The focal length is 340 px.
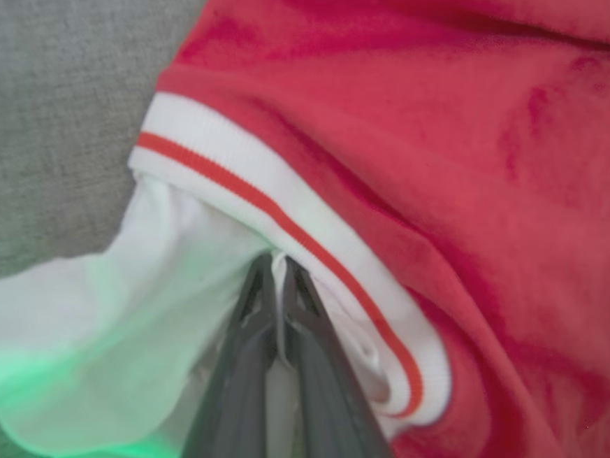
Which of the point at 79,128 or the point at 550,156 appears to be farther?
the point at 550,156

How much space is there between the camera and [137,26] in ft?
0.344

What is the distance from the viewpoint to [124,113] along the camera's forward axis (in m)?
0.100

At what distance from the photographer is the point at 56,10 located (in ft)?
0.323

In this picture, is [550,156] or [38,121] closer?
[38,121]

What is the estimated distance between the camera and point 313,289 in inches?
3.61

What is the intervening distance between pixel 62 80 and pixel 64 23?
21mm

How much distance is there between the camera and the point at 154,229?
0.280ft

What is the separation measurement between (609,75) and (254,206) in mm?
172

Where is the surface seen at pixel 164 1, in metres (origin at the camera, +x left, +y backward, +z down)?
(0.048, -0.109, -0.078)

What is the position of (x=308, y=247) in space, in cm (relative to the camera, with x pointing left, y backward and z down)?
(-0.1, -10.6, 0.6)

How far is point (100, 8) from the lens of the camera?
10.3 cm

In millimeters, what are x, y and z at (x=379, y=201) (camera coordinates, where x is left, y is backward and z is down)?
(-23, -110, -9)

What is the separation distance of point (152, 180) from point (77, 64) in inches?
1.95

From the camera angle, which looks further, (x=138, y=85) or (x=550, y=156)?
(x=550, y=156)

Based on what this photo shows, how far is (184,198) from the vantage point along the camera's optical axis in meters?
0.094

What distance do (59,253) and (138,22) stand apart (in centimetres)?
7.8

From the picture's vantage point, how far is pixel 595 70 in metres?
0.153

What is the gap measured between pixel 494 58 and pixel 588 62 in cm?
6.6

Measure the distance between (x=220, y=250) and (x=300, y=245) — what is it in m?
0.024

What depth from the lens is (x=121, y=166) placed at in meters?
0.097
